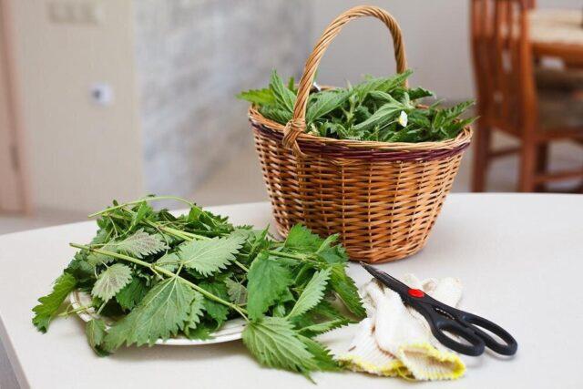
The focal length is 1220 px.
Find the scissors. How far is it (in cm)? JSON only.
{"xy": [450, 321], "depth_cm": 132.1}
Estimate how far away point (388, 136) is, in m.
1.50
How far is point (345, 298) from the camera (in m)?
1.38
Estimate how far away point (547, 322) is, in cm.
139.8
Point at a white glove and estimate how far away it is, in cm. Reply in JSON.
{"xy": [403, 334], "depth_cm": 130.3}
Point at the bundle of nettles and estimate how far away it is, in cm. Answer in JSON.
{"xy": [208, 284], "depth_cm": 134.0}
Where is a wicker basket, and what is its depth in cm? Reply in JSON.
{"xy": [356, 172], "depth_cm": 147.8}
